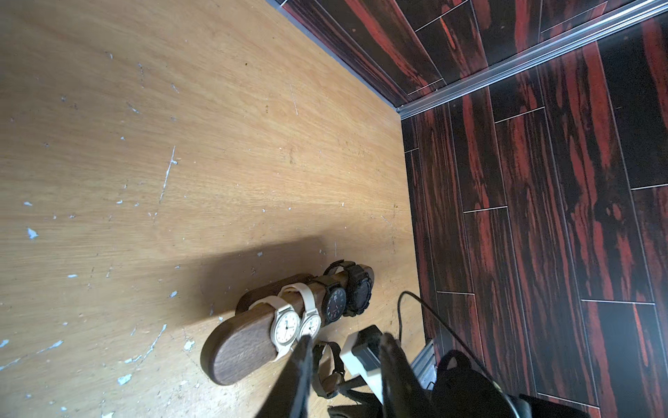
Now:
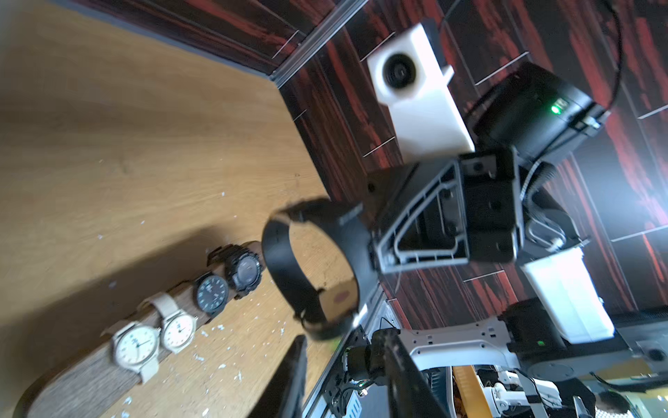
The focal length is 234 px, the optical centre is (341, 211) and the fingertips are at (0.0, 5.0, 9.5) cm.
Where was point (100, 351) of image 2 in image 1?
[266, 319]
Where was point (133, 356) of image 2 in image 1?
[281, 336]
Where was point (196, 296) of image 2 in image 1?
[326, 301]
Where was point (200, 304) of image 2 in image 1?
[326, 310]
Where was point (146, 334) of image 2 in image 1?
[293, 320]
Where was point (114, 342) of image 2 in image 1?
[276, 317]
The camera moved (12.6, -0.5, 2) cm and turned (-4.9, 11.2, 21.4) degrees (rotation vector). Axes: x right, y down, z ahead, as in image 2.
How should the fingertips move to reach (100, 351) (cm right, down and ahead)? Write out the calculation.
In image 1: (266, 319)
Lens distortion: small
Without the rotation = (266, 319) rotated by (4.9, -11.2, -21.4) degrees = (261, 331)
Parallax in x = 261 - 100 = 161 px
Pixels from centre = 261 - 341 = -80 px
Depth = (focal length * move right - pixels from centre * move ahead) / parallax = (234 * 12.6 - (-80) * 2) / 161 = (2948.4 - (-160)) / 161 = 3108.4 / 161 = 19.3 cm
Right of the camera ≈ -20.0 cm
Down from the camera ≈ 10.8 cm
From the fingertips = (right, down, depth) - fingertips = (-20.0, 10.8, 19.3) - (0.0, 5.0, 9.5) = (-20.0, 5.8, 9.8) cm
Between the fingers? no
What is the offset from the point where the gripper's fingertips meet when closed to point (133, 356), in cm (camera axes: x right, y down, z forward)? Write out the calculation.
In image 1: (281, 336)
Lens distortion: small
Without the rotation = (281, 336) rotated by (4.9, -11.2, -21.4) degrees = (282, 339)
Parallax in x = 282 - 133 = 149 px
Pixels from centre = 282 - 341 = -59 px
Depth = (focal length * move right - pixels from centre * move ahead) / parallax = (234 * 12.6 - (-59) * 2) / 149 = (2948.4 - (-118)) / 149 = 3066.4 / 149 = 20.6 cm
Right of the camera ≈ -18.5 cm
Down from the camera ≈ 11.9 cm
From the fingertips = (right, down, depth) - fingertips = (-18.5, 11.9, 20.6) - (0.0, 5.0, 9.5) = (-18.5, 6.9, 11.1) cm
Between the fingers? no
